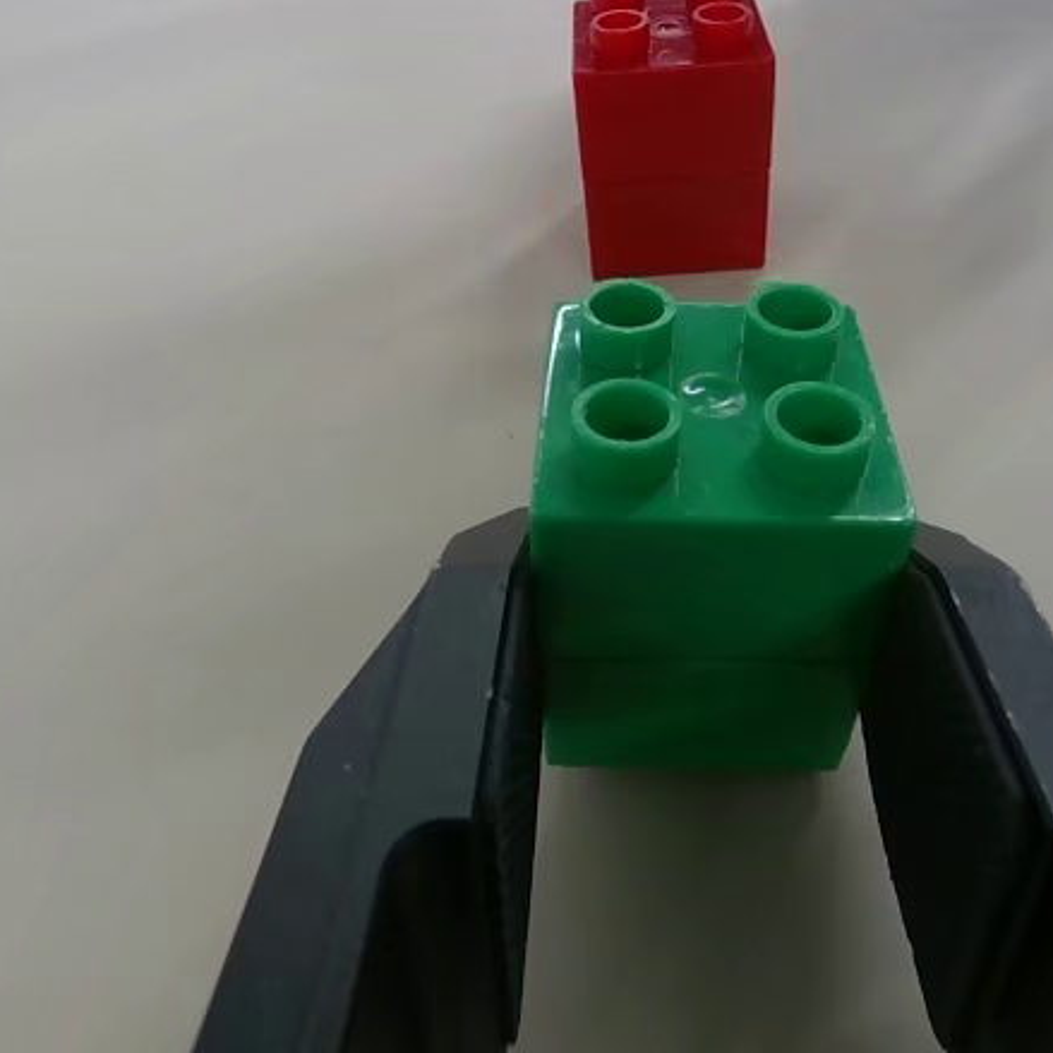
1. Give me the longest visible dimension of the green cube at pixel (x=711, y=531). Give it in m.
The longest visible dimension of the green cube at pixel (x=711, y=531) is 0.050 m.
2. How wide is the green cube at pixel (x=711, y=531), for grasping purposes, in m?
In reality, the green cube at pixel (x=711, y=531) is 0.032 m wide.
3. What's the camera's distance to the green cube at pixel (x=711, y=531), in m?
The distance from the camera to the green cube at pixel (x=711, y=531) comes out to 0.078 m.
